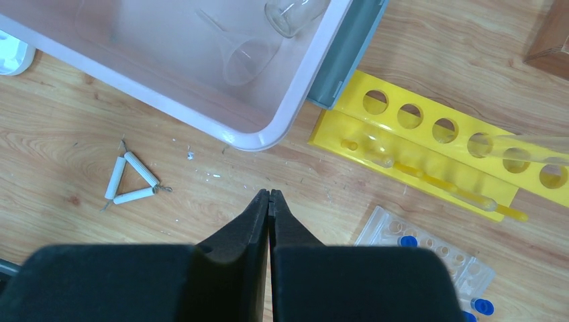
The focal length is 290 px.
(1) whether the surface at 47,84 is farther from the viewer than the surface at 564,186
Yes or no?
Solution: yes
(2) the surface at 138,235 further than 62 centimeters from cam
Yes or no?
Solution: no
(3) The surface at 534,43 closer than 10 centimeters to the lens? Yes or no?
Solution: no
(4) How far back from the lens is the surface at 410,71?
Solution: 32.9 centimeters
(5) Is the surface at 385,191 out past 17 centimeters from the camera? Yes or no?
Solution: yes
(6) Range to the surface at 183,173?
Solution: 36.3 centimeters
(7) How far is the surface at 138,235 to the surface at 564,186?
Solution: 44.9 centimeters
